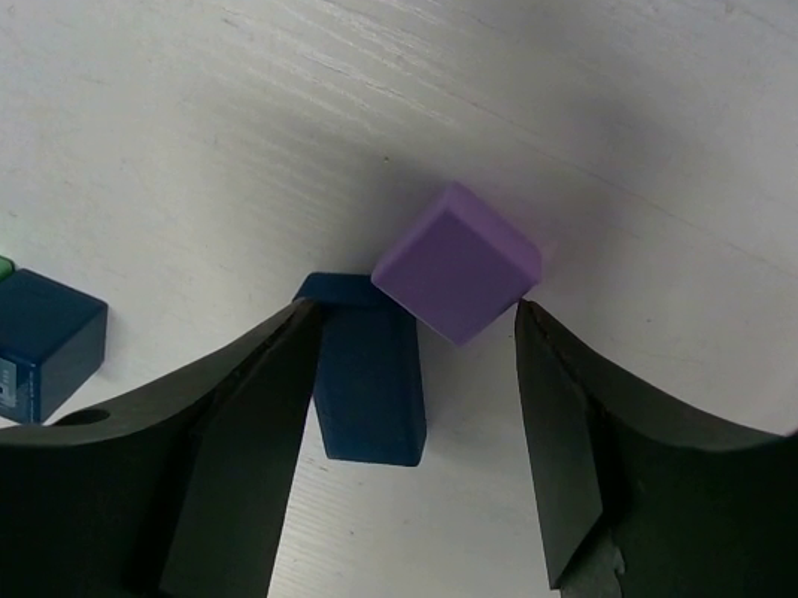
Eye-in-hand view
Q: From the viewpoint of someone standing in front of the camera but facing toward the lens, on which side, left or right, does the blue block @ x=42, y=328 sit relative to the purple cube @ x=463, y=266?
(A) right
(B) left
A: A
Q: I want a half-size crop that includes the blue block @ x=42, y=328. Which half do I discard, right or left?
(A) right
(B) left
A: A
